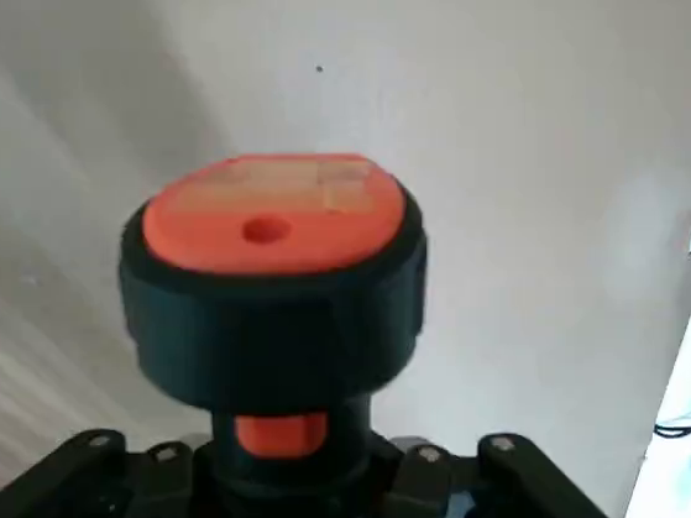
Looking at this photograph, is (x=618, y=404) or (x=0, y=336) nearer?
(x=0, y=336)

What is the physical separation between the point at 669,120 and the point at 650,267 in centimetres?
14.7

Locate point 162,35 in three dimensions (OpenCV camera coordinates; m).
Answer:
(-0.088, -0.108, 0.227)

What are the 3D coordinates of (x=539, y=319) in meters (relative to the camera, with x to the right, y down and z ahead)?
(0.174, 0.054, 0.433)

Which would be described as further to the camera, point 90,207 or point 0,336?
point 0,336

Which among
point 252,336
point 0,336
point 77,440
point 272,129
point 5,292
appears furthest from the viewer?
point 0,336

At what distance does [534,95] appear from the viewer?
29.4 cm

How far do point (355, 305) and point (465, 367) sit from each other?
16.10 inches

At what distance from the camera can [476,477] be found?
0.344 feet

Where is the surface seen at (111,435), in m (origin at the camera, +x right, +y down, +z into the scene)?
(-0.053, 0.040, 0.108)

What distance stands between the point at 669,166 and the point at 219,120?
32.2 cm

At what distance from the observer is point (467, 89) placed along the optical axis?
28.1 centimetres

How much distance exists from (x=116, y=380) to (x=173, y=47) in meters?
0.257

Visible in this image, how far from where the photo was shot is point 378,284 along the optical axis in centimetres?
7.3

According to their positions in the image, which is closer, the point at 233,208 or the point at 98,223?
the point at 233,208

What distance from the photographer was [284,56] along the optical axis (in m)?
0.247

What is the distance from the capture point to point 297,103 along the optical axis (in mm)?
264

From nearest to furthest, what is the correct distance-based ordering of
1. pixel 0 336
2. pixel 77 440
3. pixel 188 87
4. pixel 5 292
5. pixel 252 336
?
pixel 252 336, pixel 77 440, pixel 188 87, pixel 5 292, pixel 0 336

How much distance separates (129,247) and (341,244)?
0.035m

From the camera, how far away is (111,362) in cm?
35.5

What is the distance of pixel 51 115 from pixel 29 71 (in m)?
0.023

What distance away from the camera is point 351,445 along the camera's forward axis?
0.095 m

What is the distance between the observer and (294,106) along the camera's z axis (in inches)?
10.40
